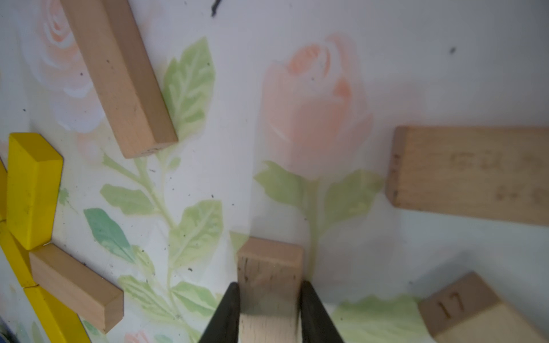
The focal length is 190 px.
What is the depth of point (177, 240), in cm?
12.2
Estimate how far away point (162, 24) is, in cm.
9.2
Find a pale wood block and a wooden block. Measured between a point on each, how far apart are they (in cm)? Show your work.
Pale wood block: at (101, 20), depth: about 8.5 cm
Wooden block: at (471, 172), depth: about 5.7 cm
Offset in the image plane: about 14.9 cm
Depth offset = 8.5 - 5.7 = 2.8 cm
Total distance = sqrt(offset in the image plane^2 + depth offset^2) = sqrt(14.9^2 + 2.8^2) = 15.2 cm
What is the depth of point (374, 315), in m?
0.092
